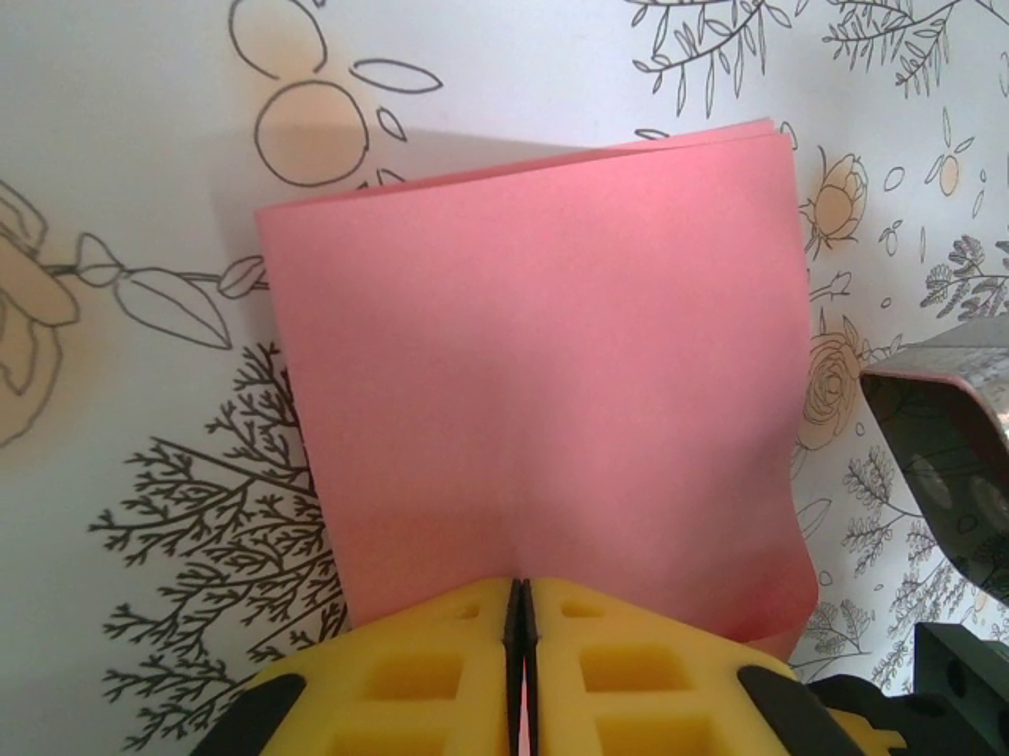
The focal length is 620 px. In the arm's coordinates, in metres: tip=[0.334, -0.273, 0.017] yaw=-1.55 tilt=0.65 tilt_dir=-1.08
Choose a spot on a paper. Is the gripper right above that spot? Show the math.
Paper: pixel (536, 363)
Going straight down, the gripper lands at: (514, 598)
Gap right in the picture ≈ 0.001 m
Gap up in the picture ≈ 0.037 m
Picture right, in the arm's axes = (cos(yaw), sin(yaw)) = (cos(-1.55), sin(-1.55)) = (0.021, -1.000)
Picture up, in the arm's axes = (-sin(yaw), cos(yaw)) = (1.000, 0.021)
Move = gap right · picture right + gap up · picture up = 0.001 · (0.021, -1.000) + 0.037 · (1.000, 0.021) = (0.037, 0.000) m
New position = tip + move = (0.334, -0.273) + (0.037, 0.000) = (0.371, -0.273) m
Distance to move = √(0.037² + 0.000²) = 0.037 m
Lined up (within 0.02 m)? 0.037 ≥ 0.02, so no
